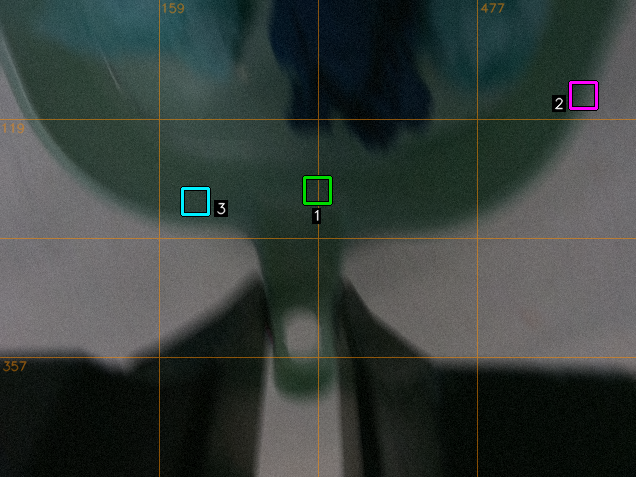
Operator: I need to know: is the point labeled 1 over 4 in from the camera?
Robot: yep
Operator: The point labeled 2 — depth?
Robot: 3.6 in
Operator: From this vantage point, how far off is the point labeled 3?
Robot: 4.6 in
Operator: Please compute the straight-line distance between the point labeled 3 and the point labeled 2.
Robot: 4.1 in
